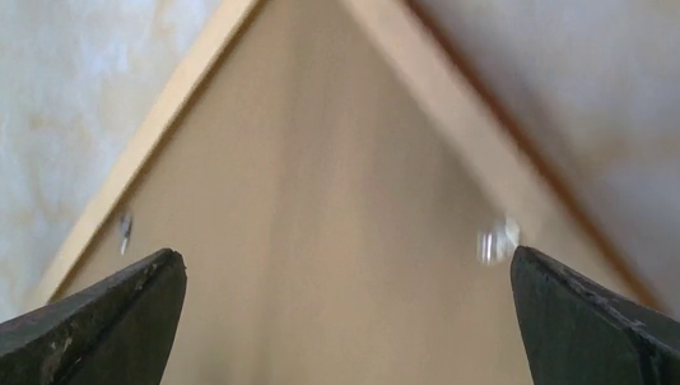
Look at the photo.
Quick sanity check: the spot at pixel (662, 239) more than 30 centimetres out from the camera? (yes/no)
no
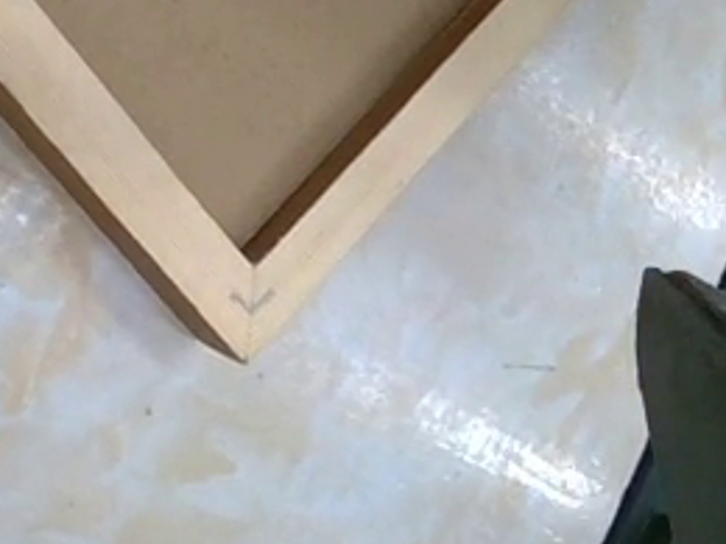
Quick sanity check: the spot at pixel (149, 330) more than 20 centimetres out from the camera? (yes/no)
yes
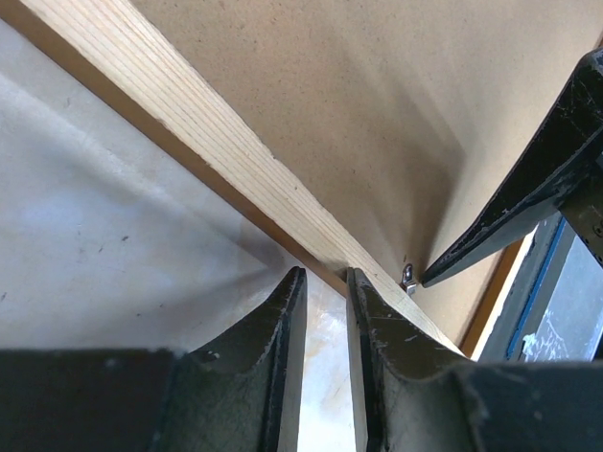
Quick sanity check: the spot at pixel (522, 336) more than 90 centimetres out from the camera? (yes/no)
no
